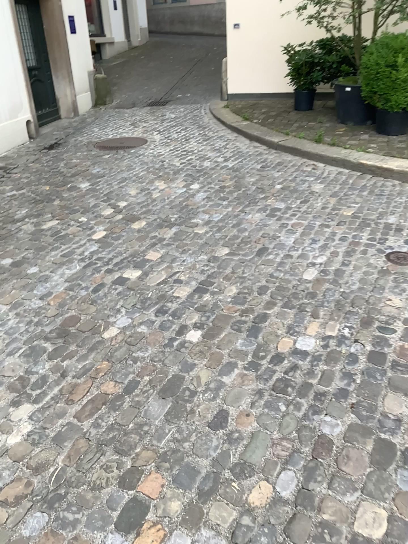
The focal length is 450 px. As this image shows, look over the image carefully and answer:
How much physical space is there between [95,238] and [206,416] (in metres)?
2.00

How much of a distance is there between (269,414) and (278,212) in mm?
2178

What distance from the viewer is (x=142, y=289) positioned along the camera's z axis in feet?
9.12

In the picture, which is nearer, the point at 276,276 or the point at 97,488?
the point at 97,488

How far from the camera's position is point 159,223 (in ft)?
12.0

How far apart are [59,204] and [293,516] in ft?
11.5

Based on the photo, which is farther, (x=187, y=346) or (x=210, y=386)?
(x=187, y=346)

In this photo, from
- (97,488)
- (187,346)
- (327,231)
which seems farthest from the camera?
(327,231)

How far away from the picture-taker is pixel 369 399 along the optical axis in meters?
1.90

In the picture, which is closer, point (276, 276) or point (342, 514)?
point (342, 514)

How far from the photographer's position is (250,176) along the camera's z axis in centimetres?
447

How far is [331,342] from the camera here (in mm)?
2229

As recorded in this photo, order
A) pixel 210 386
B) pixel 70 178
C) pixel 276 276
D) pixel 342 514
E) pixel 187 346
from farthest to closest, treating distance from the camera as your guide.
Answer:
pixel 70 178
pixel 276 276
pixel 187 346
pixel 210 386
pixel 342 514

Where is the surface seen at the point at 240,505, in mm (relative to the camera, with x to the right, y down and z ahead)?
(123, 797, 1508)

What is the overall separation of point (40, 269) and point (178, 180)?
73.1 inches

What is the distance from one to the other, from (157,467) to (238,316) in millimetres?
999

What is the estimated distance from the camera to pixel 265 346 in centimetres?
223

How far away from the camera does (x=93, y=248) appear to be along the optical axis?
3.30 metres

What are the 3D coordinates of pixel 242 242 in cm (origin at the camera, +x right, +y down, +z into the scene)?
(28, -17, 327)

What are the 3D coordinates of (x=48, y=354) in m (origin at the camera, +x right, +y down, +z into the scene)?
(-0.77, 0.44, 2.27)

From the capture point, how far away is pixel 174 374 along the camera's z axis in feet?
6.88

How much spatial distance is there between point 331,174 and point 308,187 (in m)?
0.47

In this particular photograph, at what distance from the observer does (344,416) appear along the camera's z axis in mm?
1826
